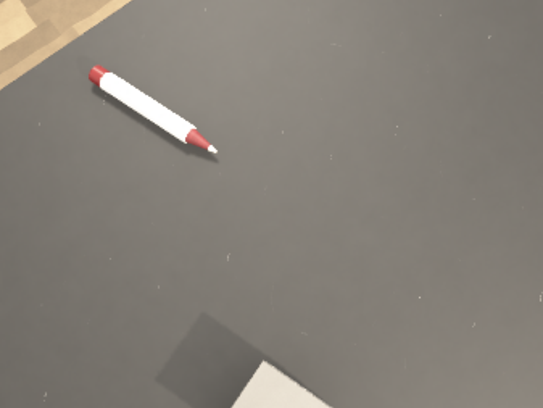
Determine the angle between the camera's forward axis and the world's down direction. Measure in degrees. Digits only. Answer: 15
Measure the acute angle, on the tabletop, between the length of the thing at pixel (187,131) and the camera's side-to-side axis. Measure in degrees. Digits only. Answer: 34
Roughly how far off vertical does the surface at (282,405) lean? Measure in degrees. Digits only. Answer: 90
